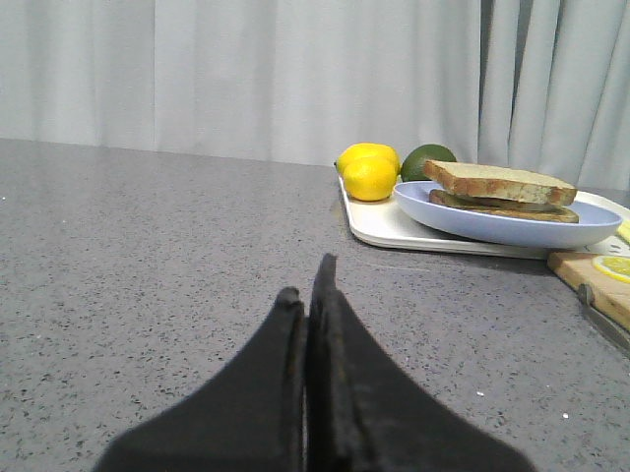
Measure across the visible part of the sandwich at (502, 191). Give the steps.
Actual span ~ 13.2 cm
Opposite edges: (437, 182), (571, 201)
Apparent span = sqrt((571 - 437)**2 + (201 - 182)**2) = 135 px
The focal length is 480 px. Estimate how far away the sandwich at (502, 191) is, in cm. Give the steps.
Depth = focal length * actual span / apparent span = 480 * 13.2 / 135 = 46.9 cm
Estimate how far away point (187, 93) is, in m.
0.746
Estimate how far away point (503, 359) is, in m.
0.301
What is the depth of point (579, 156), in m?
0.812
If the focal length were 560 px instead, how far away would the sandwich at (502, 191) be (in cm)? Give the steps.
Depth = focal length * actual span / apparent span = 560 * 13.2 / 135 = 54.8 cm
